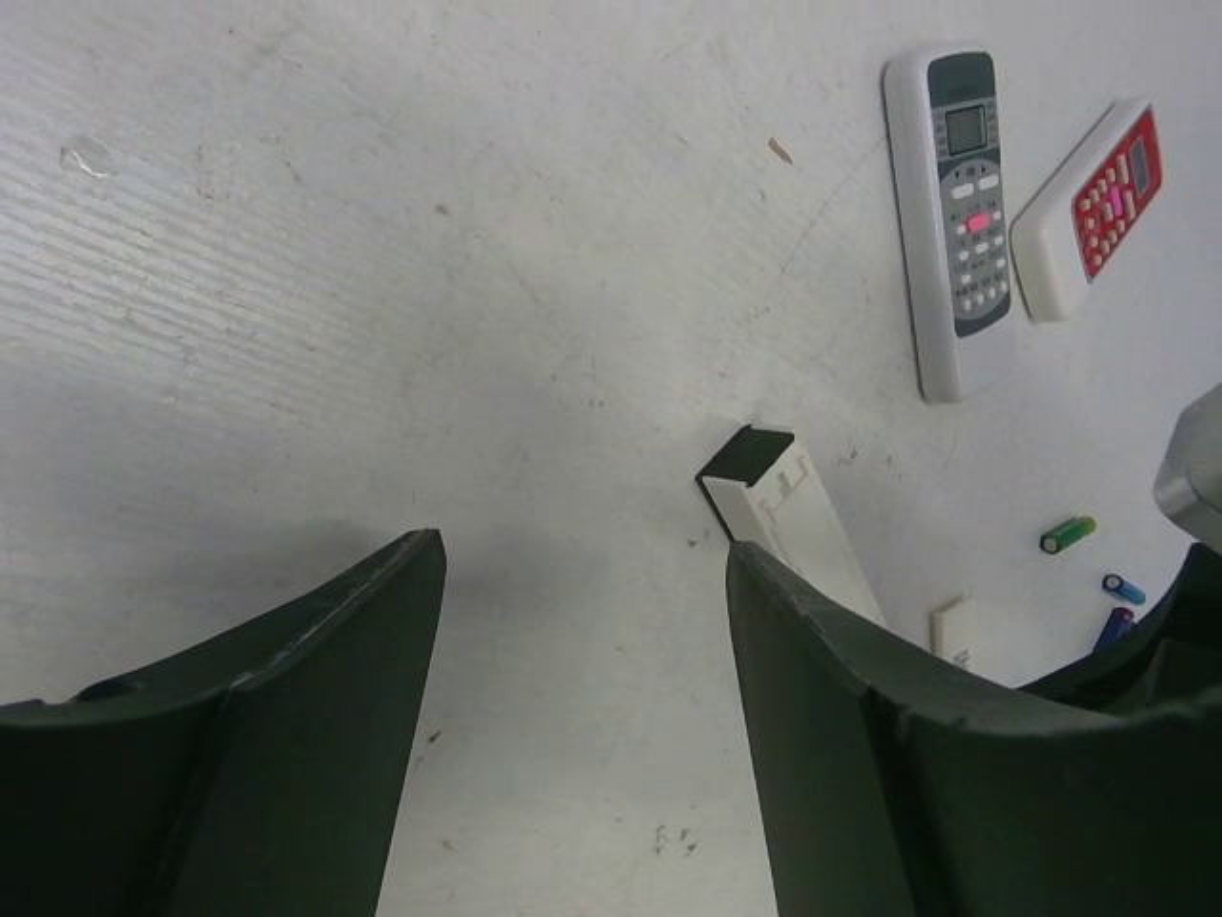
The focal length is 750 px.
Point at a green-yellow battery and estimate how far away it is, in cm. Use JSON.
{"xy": [1079, 526], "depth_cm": 39.4}
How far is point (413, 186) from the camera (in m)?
0.175
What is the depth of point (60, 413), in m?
0.141
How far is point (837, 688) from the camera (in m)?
0.076
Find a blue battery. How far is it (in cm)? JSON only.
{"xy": [1117, 587], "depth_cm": 43.6}
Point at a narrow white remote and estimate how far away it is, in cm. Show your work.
Position in the image: (940, 90)
Opposite edges: (937, 48), (963, 397)
Apparent size = sqrt((963 - 937)^2 + (397 - 48)^2) = 350 px
True size ≈ 12.7 cm
Depth = focal length * true size / apparent size = 750 * 12.7 / 350 = 27.2 cm
